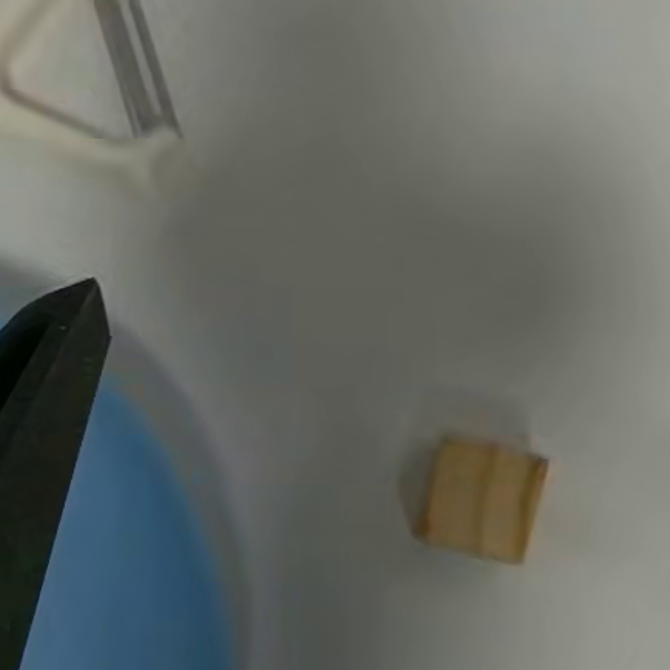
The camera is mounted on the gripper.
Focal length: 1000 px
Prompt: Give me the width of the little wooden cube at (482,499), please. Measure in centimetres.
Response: 2.6

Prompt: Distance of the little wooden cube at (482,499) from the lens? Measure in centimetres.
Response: 22.8

